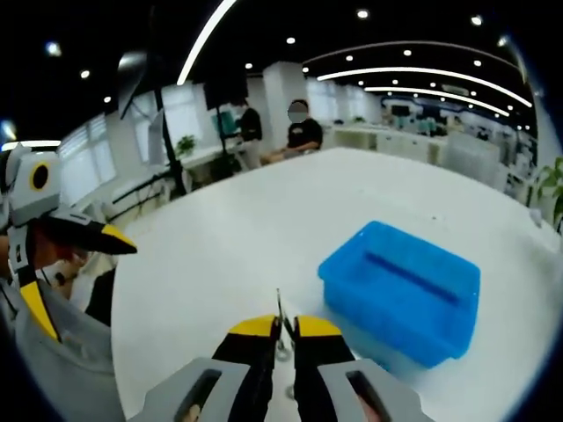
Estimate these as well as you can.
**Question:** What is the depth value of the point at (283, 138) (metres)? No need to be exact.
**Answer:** 3.74 m

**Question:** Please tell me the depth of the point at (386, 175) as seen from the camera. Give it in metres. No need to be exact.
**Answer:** 0.54 m

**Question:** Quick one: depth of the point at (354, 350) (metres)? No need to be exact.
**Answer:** 0.14 m

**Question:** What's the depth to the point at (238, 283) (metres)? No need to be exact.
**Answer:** 0.24 m

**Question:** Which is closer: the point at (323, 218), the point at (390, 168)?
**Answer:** the point at (323, 218)

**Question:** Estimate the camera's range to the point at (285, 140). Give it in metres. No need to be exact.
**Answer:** 3.73 m

